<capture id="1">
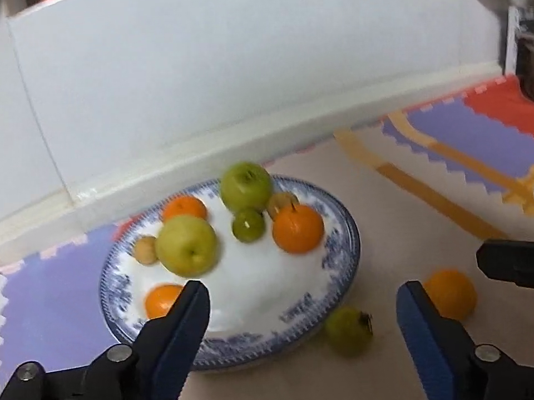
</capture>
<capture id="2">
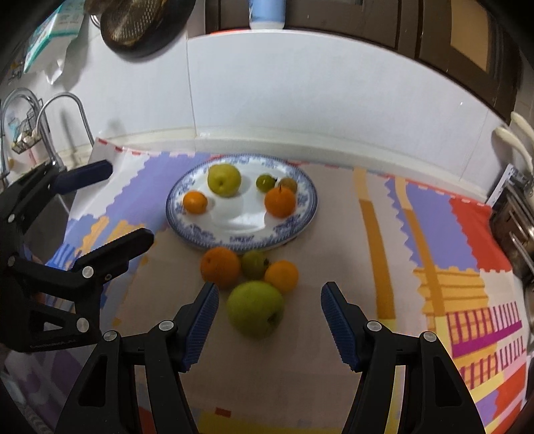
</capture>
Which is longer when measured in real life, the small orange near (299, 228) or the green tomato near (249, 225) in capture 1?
The small orange
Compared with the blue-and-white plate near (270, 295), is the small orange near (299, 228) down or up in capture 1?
Up
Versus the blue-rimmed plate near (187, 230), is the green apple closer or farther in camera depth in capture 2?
Closer
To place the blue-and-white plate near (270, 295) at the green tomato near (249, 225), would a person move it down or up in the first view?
Up
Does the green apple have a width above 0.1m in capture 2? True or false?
False
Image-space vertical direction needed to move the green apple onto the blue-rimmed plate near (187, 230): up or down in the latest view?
Up
